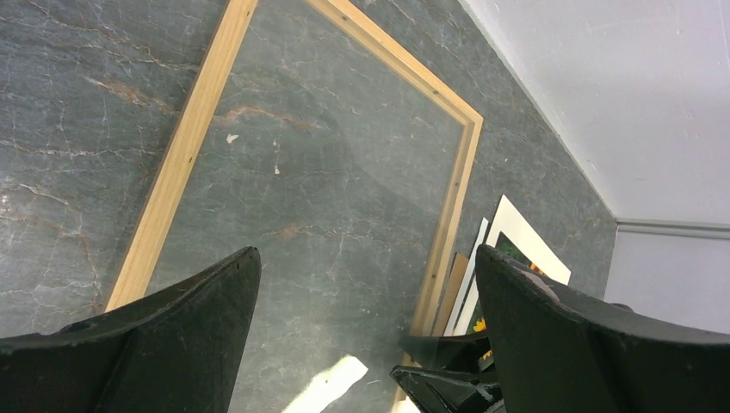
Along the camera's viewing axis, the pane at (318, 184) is 36 centimeters out.
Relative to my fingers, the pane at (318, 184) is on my left.
